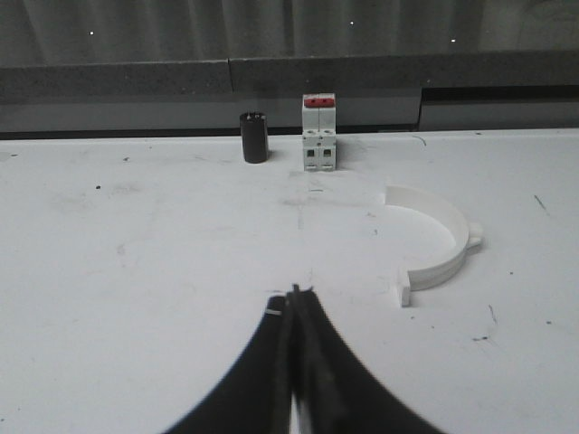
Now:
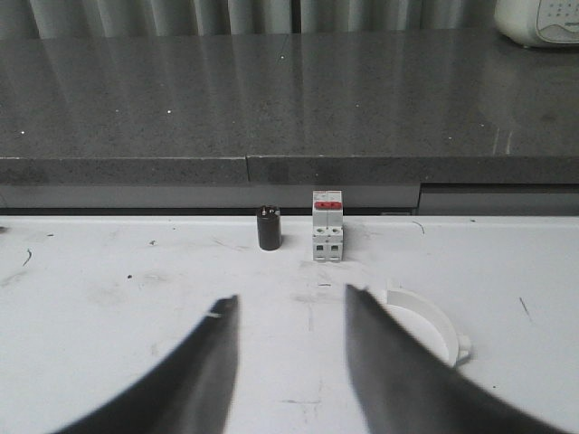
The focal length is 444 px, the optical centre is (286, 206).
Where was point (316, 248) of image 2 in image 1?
[306, 154]
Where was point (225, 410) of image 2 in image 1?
on the gripper
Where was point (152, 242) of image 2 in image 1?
[125, 159]
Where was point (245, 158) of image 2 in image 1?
[228, 61]
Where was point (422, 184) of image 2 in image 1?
[424, 92]
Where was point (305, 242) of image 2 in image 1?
[295, 156]
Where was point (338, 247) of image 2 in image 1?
[331, 152]
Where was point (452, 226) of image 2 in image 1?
[456, 138]
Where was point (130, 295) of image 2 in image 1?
[98, 202]
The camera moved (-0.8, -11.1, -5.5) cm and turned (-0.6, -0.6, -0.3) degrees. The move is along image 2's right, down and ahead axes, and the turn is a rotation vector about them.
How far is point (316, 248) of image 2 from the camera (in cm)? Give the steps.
Same point in image 1: (306, 154)
Lens distortion: small
Corrected for the turn = (306, 154) rotated by (0.6, 0.6, 0.3) degrees = (311, 149)
Shift in y = 149 - 248 = -99 px
Pixels from centre = 149 - 206 = -57 px
Depth = (focal length · move down - pixels from centre · move ahead) / shift = (444 · (-11.1) - (-57) · (-5.5)) / (-99) = (-4928.4 - 313.5) / (-99) = -5241.9 / (-99) = 52.9 cm
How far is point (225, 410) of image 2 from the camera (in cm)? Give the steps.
Same point in image 1: it moves with the camera, so can't triangulate
Depth ≈ 10.1 cm
